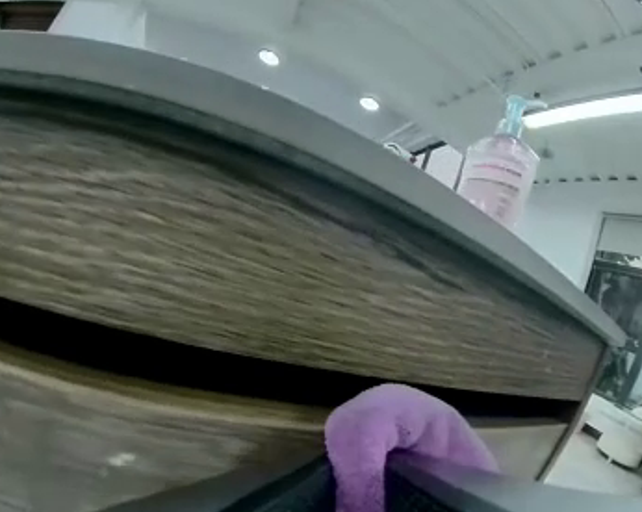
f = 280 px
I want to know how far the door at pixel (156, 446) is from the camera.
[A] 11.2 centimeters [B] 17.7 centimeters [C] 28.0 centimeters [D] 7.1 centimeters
[D]
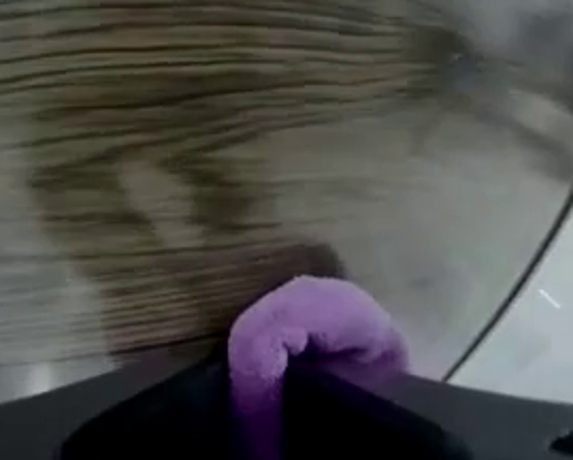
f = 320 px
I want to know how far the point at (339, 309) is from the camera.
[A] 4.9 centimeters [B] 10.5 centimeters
[B]
